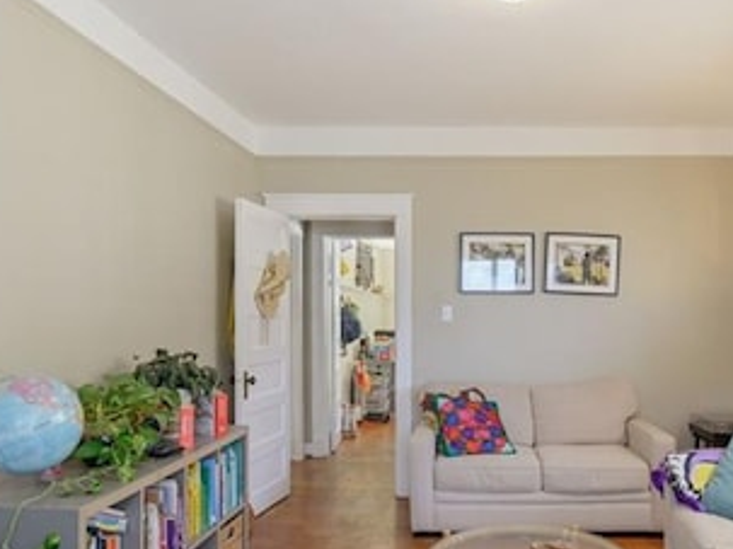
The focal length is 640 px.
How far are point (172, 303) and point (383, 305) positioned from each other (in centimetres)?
575

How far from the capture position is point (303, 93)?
12.5ft

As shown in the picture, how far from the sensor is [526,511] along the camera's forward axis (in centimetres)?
336

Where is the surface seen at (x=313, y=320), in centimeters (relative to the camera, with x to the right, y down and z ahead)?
(-43, 44, 596)

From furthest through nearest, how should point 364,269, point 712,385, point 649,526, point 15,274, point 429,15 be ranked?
point 364,269, point 712,385, point 649,526, point 429,15, point 15,274

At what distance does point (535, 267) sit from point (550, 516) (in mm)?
1650

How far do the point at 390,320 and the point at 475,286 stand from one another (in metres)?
4.79

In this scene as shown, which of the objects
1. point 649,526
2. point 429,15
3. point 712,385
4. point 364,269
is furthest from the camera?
point 364,269

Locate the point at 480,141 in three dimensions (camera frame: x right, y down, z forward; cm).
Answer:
(79, -87, 431)

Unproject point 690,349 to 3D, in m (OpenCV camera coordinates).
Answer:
(2.19, 0.50, 4.01)

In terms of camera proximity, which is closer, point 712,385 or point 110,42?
point 110,42

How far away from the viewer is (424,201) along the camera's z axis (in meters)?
4.38

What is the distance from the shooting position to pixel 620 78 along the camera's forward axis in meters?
3.27

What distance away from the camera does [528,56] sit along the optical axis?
3072 millimetres

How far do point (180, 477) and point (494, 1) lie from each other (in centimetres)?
217

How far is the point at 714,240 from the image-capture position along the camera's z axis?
4.04 m

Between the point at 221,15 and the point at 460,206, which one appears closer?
the point at 221,15

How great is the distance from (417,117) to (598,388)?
2.08 metres

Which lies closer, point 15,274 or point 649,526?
point 15,274

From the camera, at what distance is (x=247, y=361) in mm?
3904

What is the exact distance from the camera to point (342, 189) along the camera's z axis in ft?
14.7

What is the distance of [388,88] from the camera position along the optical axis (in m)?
3.64

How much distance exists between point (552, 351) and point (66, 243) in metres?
2.91
